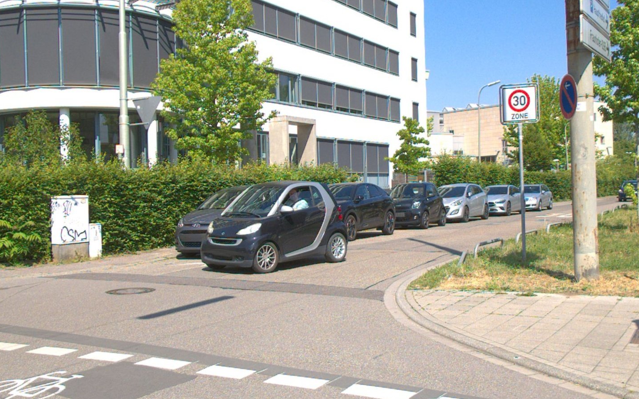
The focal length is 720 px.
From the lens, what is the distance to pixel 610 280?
9.14 meters

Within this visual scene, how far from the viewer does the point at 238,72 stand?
72.3 feet

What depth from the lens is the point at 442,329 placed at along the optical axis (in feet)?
23.8

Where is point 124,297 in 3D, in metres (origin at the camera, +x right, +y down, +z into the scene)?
(-2.55, 1.22, 9.45)

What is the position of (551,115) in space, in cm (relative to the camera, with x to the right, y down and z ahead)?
(2453, -852, 7625)

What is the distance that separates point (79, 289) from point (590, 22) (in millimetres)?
7852

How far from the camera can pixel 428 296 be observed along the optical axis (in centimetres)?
893

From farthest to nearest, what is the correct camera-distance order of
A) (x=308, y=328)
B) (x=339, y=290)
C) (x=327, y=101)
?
(x=327, y=101) > (x=339, y=290) > (x=308, y=328)

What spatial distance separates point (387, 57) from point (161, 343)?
1710 inches

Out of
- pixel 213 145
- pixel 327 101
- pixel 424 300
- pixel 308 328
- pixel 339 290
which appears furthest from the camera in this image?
pixel 327 101

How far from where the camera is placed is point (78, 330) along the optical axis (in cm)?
740

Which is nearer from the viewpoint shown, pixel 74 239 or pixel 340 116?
pixel 74 239

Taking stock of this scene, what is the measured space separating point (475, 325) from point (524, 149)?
2360 inches

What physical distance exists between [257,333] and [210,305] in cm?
184

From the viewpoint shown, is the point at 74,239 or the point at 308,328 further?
the point at 74,239

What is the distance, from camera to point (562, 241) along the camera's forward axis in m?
14.6

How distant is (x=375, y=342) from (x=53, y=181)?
10.9 meters

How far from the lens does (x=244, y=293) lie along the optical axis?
31.1 feet

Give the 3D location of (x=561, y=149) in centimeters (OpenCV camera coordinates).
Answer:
(2611, -517, 7793)

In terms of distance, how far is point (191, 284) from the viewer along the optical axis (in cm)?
1065

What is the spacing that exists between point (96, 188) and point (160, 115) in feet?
35.0

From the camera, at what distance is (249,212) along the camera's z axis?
509 inches

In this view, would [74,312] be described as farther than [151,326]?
Yes
